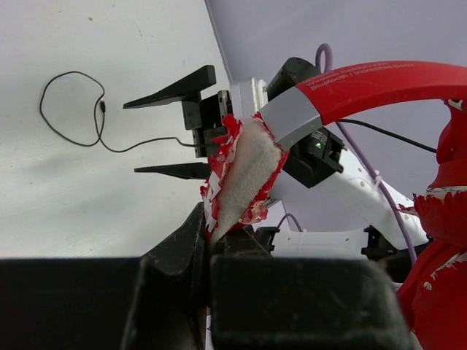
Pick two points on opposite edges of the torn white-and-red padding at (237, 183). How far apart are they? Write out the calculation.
Actual size ≈ 4.3 cm
Endpoints: (217, 240), (261, 118)
Size in pixels = √((261 - 217)² + (240 - 118)²) = 130 px
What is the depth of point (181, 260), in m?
0.08
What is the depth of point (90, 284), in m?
0.03
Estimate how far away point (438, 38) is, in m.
0.61
